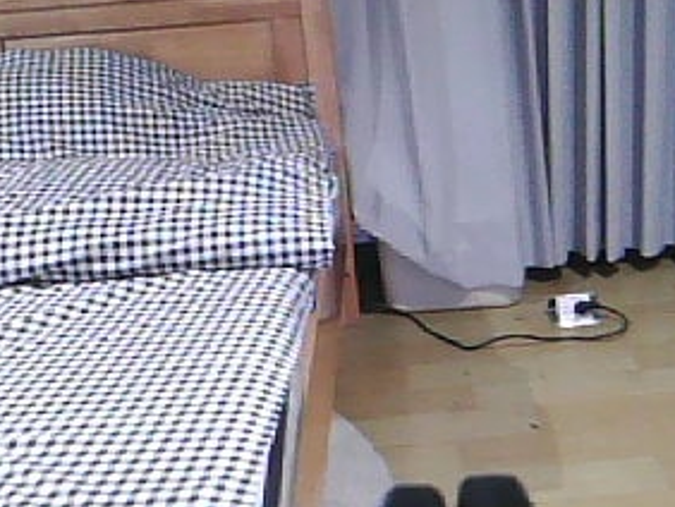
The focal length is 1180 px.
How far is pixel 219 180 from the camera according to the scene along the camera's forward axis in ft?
6.342

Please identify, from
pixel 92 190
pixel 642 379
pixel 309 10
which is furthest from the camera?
pixel 309 10

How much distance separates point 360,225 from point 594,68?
700mm

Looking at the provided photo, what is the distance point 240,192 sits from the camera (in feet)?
6.189

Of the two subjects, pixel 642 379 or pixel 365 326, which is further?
pixel 365 326

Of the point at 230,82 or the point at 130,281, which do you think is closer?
the point at 130,281

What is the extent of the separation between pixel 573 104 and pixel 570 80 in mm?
60

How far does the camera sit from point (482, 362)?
8.480 ft

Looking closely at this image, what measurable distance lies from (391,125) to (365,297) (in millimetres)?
440

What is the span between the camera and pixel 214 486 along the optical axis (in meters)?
1.159

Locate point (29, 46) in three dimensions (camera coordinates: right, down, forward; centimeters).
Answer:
(-66.4, -45.1, 268.1)

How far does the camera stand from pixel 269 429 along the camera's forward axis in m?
1.276

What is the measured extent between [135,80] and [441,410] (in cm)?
94.4

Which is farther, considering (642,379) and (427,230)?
(427,230)

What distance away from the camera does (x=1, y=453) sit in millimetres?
1277

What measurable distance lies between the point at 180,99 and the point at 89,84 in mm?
183

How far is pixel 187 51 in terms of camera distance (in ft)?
8.767

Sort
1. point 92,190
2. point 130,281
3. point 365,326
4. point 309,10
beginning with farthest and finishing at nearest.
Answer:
1. point 365,326
2. point 309,10
3. point 92,190
4. point 130,281

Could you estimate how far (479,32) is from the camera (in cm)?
274.4

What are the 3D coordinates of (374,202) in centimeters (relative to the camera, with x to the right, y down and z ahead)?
(8.8, -12.0, 277.7)

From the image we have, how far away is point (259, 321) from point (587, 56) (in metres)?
1.592

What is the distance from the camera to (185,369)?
143.8 centimetres

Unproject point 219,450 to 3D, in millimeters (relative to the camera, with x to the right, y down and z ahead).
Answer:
(-120, 203, 1232)
